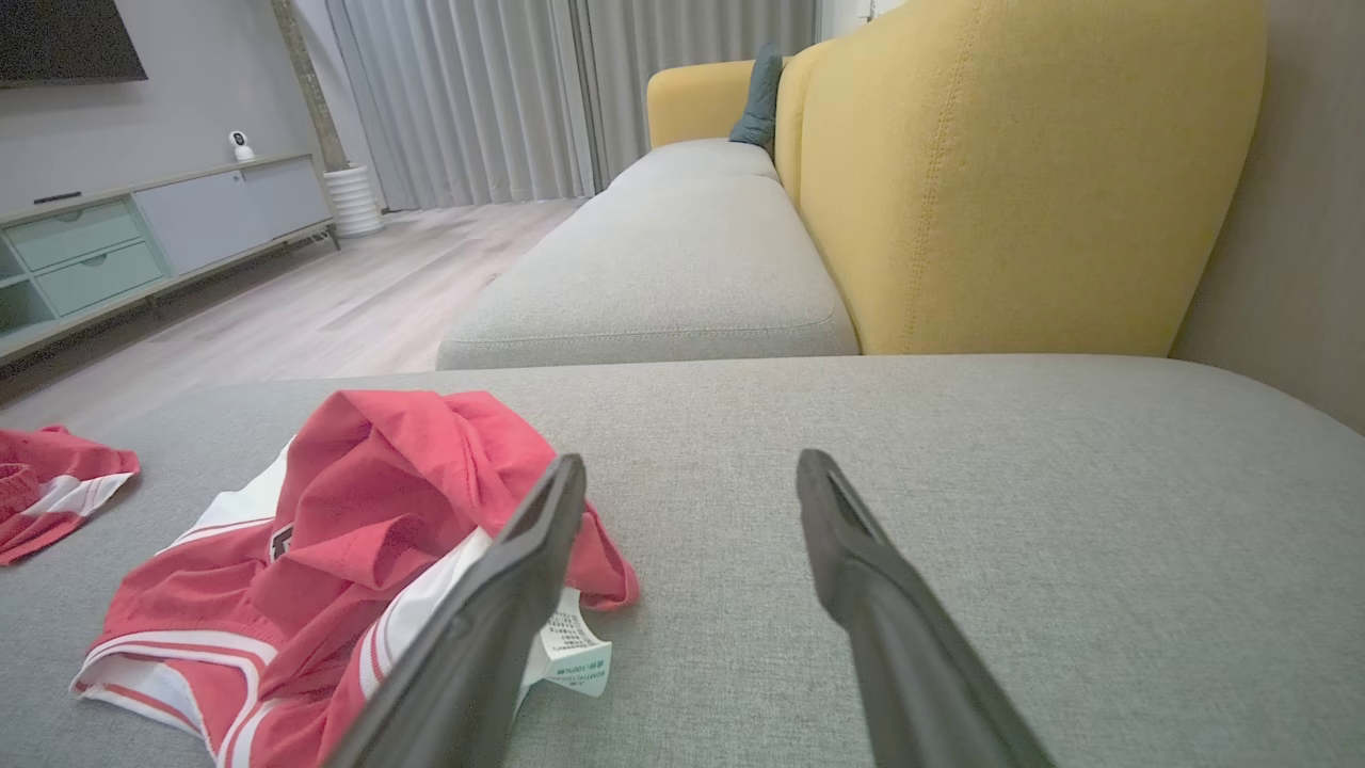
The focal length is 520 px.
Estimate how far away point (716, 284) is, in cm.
69.5
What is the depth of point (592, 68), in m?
3.232
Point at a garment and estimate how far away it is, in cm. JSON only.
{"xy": [320, 556], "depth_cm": 20.6}
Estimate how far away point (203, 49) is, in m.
2.341
